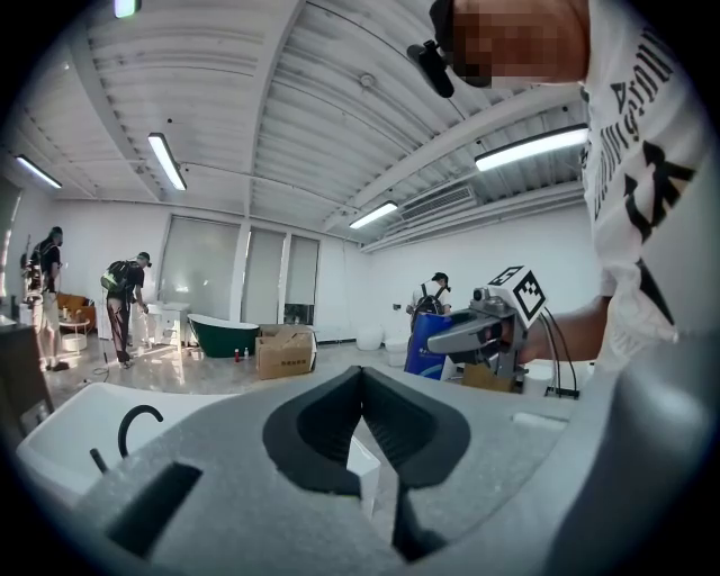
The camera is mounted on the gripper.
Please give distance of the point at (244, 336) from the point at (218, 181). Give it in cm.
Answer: About 270.3 centimetres.
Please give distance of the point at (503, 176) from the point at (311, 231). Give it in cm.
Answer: About 400.6 centimetres.
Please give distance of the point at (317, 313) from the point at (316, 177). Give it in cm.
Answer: About 302.6 centimetres.
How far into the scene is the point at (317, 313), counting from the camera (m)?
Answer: About 4.140 metres.
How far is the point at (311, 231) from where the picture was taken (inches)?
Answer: About 160.4 inches.
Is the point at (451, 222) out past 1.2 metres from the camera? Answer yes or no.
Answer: Yes.
